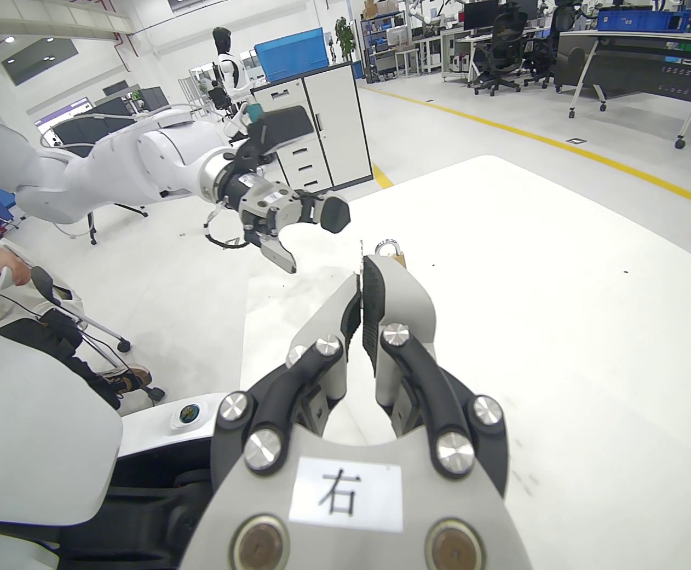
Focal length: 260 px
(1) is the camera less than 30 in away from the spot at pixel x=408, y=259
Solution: yes
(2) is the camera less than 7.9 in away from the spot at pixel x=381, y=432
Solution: no
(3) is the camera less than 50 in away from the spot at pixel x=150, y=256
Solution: no
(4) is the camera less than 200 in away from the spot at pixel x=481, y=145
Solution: yes
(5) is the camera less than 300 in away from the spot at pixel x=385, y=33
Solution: yes
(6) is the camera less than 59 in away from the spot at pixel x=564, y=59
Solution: no
